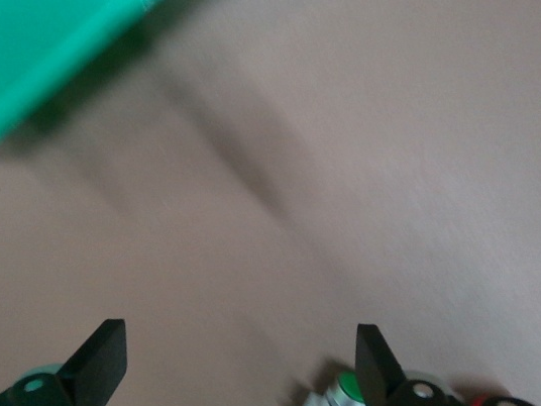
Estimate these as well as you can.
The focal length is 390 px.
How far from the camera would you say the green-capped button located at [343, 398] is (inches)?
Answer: 9.7 in
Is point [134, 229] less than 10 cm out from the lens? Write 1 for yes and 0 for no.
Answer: 0
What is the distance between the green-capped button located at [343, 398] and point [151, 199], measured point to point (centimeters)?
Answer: 17.3 cm
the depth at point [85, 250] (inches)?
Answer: 9.9 in
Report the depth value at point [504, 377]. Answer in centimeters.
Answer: 26.1 cm
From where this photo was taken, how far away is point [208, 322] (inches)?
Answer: 10.3 in
